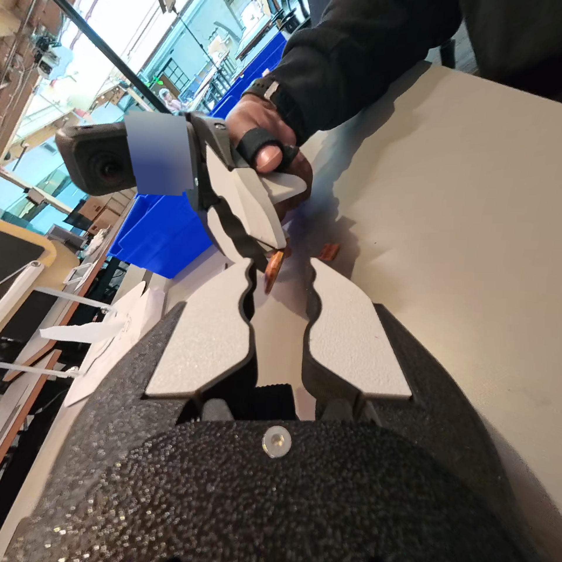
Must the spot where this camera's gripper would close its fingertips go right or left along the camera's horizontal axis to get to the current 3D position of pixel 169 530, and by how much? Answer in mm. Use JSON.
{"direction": "left", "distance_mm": 17}

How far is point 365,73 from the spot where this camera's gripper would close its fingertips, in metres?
0.28

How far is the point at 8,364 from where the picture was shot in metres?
0.39

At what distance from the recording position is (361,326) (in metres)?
0.08

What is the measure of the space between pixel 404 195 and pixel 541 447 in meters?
0.18

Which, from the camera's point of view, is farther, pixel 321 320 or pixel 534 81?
pixel 534 81

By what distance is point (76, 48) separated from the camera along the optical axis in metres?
4.29

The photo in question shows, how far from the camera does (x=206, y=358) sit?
0.07 metres

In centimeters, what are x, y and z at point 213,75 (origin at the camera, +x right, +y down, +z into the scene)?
(-134.2, -409.5, 468.9)

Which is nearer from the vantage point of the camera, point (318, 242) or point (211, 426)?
point (211, 426)

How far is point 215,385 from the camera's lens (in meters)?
0.06

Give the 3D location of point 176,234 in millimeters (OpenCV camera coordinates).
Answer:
(-162, -72, 364)

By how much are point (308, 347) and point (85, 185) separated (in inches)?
7.95

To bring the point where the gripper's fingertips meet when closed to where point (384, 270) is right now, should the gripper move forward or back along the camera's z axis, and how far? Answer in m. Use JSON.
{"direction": "forward", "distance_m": 0.033}

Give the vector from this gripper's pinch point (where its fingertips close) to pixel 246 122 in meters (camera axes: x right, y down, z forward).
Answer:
(-0.027, -0.114, 0.043)

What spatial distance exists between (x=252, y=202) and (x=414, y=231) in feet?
0.40

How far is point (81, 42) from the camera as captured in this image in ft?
13.88

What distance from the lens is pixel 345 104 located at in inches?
11.03

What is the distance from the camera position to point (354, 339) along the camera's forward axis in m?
0.08

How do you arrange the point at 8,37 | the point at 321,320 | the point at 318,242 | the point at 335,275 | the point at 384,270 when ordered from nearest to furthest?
the point at 321,320, the point at 335,275, the point at 384,270, the point at 318,242, the point at 8,37

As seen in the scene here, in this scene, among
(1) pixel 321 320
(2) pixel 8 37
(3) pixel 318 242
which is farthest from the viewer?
(2) pixel 8 37

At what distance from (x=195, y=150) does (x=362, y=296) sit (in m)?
0.17

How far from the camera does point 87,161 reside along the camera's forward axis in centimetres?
16.6

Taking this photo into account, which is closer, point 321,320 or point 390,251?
point 321,320

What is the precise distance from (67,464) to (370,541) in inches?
2.33

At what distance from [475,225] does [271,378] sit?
17.9cm

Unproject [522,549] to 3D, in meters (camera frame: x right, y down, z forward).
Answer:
(0.040, 0.045, 0.040)
